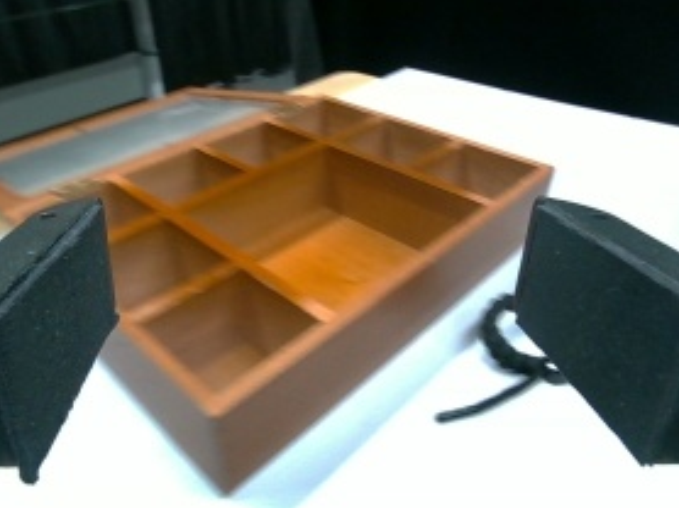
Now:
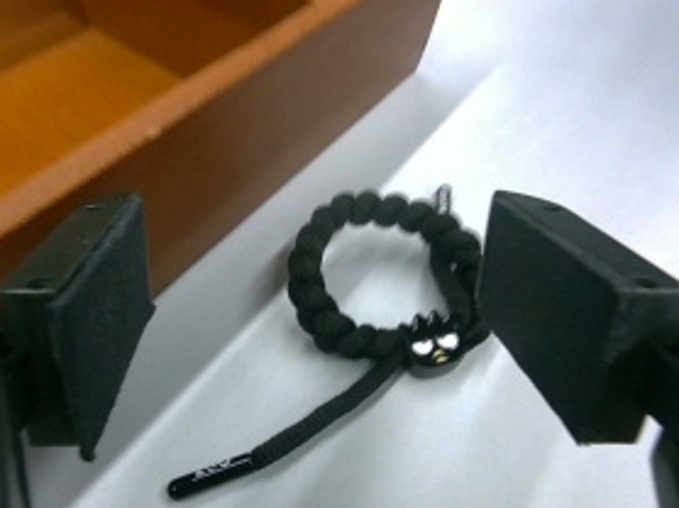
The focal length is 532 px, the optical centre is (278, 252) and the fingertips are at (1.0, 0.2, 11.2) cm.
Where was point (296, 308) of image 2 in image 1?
[487, 347]
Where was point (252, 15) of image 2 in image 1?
[450, 212]
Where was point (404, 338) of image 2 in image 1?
[543, 361]
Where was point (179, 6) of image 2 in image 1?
[405, 206]
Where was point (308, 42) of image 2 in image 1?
[485, 224]
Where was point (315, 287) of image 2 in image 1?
[497, 332]
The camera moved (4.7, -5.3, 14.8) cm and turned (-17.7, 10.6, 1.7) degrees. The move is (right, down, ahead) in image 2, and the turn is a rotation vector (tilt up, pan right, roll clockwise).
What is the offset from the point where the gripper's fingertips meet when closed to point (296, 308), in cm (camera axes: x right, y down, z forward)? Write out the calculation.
In image 1: (487, 347)
Lens distortion: small
Corrected for the turn = (487, 347) rotated by (17.7, -10.6, -1.7) degrees = (379, 176)
Parallax in y = 176 − 308 = -132 px
Pixels from centre = 176 − 252 = -76 px
Depth = (focal length × move down − pixels from centre × move ahead) ÷ parallax = (532 × (-5.3) − (-76) × 14.8) ÷ (-132) = (-2819.6 − (-1124.8)) ÷ (-132) = -1694.8 ÷ (-132) = 12.8 cm
Right of the camera = (x − centre x) × depth ÷ focal length = (296 − 278) × 12.8 ÷ 532 = 0.4 cm
Down from the camera = (y − centre y) × depth ÷ focal length = (308 − 252) × 12.8 ÷ 532 = 1.3 cm
From the fingertips = (right, down, depth) − fingertips = (0.4, 1.3, 12.8) − (1.0, 0.2, 11.2) = (-0.6, 1.1, 1.6) cm
Between the fingers? maybe
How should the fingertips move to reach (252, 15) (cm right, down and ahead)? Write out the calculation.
In image 1: (450, 212)
Lens distortion: small
Corrected for the turn = (450, 212) rotated by (17.7, -10.6, -1.7) degrees = (350, 38)
Parallax in x = 350 − 252 = 98 px
Pixels from centre = 350 − 278 = 72 px
Depth = (focal length × move right − pixels from centre × move ahead) ÷ parallax = (532 × 4.7 − 72 × 14.8) ÷ 98 = (2500.4 − 1065.6) ÷ 98 = 1434.8 ÷ 98 = 14.6 cm
Right of the camera = (x − centre x) × depth ÷ focal length = (252 − 278) × 14.6 ÷ 532 = -0.7 cm
Down from the camera = (y − centre y) × depth ÷ focal length = (15 − 252) × 14.6 ÷ 532 = -6.5 cm
From the fingertips = (right, down, depth) − fingertips = (-0.7, -6.5, 14.6) − (1.0, 0.2, 11.2) = (-1.7, -6.7, 3.4) cm
Between the fingers? no
